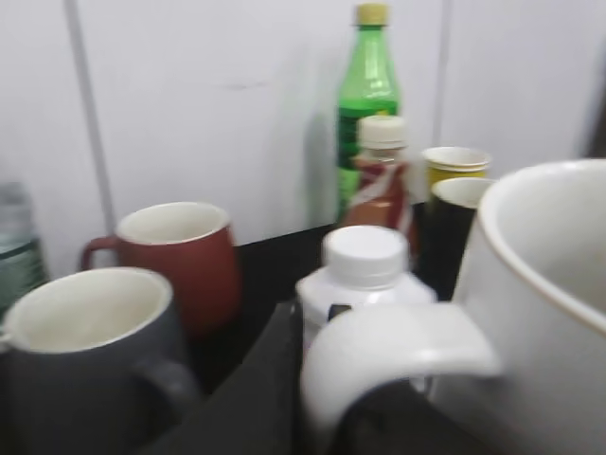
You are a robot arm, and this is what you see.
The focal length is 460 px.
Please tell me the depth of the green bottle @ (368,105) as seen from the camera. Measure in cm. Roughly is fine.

Looks like 41 cm.

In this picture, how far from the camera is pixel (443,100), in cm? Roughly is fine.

Maybe 57 cm.

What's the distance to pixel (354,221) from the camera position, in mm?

I'd say 330 mm.

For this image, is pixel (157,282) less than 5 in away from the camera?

No.

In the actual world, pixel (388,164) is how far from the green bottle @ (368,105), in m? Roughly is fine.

Just about 0.12 m.

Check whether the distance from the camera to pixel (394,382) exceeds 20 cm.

No.

